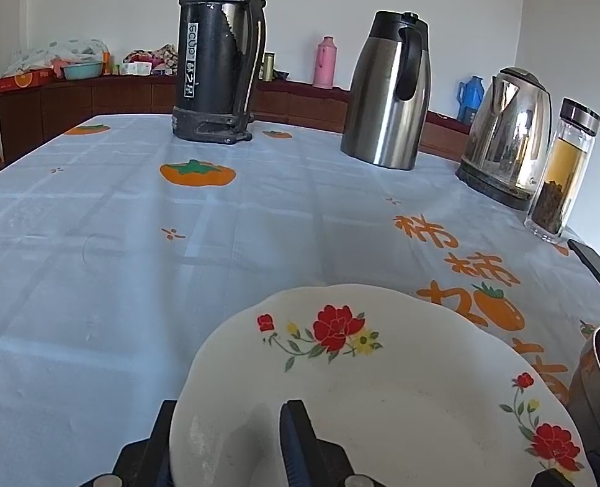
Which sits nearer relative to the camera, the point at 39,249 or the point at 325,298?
the point at 325,298

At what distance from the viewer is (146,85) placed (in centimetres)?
200.2

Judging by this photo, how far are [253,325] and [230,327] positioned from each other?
1.0 centimetres

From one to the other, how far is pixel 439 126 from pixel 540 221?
6.302ft

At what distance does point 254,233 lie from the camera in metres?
0.31

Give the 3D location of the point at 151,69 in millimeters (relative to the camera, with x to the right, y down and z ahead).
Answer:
(-872, -1147, 2129)

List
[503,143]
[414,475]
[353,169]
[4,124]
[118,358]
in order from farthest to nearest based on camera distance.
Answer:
1. [4,124]
2. [503,143]
3. [353,169]
4. [118,358]
5. [414,475]

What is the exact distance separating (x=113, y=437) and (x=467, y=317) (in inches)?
9.68

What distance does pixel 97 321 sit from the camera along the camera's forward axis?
193 millimetres

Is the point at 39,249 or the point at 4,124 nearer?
the point at 39,249

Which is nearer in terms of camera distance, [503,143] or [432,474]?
[432,474]

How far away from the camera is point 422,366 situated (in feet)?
0.54

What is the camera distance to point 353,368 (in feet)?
0.52

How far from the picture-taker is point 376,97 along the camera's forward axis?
0.56 m

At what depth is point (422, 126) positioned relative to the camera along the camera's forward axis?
59.4 centimetres

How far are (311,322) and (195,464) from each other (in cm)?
8.5

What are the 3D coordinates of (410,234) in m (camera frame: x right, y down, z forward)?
(0.111, -0.012, 0.376)

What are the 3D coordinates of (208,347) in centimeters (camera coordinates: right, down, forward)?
(-3.0, 3.4, 12.1)

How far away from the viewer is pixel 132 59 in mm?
2136

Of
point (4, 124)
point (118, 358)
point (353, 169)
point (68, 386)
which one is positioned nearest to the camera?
point (68, 386)

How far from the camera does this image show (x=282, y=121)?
220.9 cm

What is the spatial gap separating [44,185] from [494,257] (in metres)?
0.50

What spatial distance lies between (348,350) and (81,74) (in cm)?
261.4
